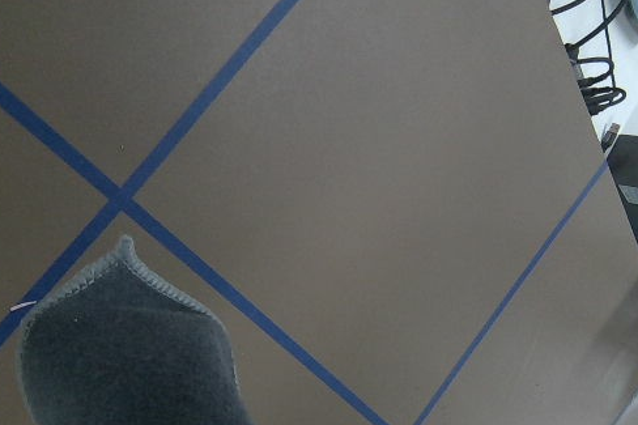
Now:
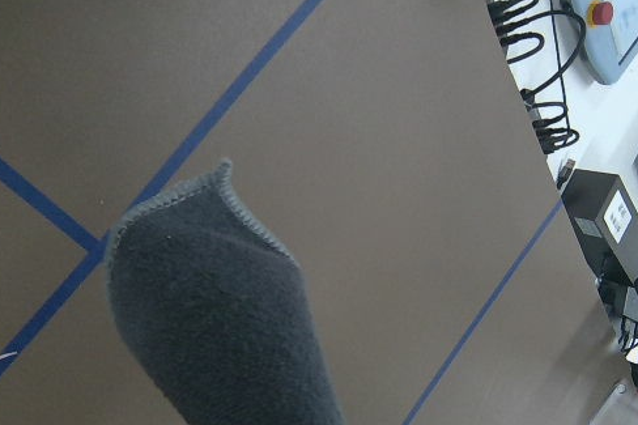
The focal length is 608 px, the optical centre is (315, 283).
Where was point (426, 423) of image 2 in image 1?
[461, 393]
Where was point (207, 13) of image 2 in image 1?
out of view
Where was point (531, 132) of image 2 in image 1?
[575, 87]
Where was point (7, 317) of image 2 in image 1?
[26, 264]
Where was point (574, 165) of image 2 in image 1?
[619, 130]
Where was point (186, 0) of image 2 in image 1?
out of view
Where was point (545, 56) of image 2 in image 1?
[590, 8]
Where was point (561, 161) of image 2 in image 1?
[605, 124]
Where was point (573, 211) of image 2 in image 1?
[617, 176]
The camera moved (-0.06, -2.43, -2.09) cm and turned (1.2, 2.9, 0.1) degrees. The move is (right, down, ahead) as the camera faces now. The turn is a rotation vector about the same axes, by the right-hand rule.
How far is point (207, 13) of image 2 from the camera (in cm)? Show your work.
Match in image 1: out of view, so can't triangulate
Depth by eye ≈ 41.2 cm
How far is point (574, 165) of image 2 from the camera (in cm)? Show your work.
Match in image 1: (619, 130)
Lens distortion: small
With the camera's turn undone = (619, 130) rotated by (-1.2, -2.9, -0.1) degrees = (580, 146)
Disparity in y = 146 − 165 = -19 px
Pixels from centre = 146 − 283 = -137 px
Depth = (focal length × move down − pixels from centre × move ahead) ÷ disparity = (608 × (-2.43) − (-137) × (-2.09)) ÷ (-19) = (-1477.44 − 286.33) ÷ (-19) = -1763.77 ÷ (-19) = 92.8 cm
